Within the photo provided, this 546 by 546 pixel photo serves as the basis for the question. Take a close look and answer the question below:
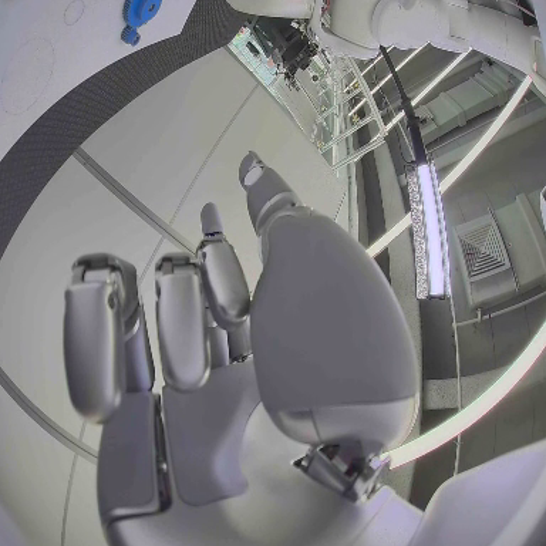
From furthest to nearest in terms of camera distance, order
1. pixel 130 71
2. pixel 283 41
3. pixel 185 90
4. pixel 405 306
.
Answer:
pixel 405 306
pixel 283 41
pixel 185 90
pixel 130 71

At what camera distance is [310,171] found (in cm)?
136.1

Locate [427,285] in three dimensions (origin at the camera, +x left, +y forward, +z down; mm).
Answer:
(-473, 487, 41)

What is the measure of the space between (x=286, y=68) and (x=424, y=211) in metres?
1.708

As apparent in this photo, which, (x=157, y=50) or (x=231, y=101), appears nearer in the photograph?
(x=157, y=50)

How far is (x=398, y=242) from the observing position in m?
2.220

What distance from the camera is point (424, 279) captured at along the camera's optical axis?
0.496 meters

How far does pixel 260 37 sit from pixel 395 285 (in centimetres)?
256.3

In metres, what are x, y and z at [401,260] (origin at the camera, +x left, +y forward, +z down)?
(-1.622, 2.133, -0.086)

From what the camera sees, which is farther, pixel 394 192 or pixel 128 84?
pixel 394 192

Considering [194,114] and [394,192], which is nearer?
[194,114]

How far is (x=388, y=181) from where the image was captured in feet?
8.075

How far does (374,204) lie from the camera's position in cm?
256.6

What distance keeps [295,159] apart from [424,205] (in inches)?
37.61

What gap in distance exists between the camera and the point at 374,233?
2.433m

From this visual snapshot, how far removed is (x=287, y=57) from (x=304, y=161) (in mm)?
894

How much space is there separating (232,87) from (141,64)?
3.120ft

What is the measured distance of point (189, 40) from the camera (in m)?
0.263

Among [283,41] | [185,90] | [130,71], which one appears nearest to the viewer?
[130,71]

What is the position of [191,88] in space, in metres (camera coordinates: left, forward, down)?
(0.436, 0.781, -0.788)

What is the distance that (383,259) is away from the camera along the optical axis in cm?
233.3

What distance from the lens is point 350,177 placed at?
267.5 centimetres

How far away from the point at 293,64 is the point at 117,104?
6.083ft
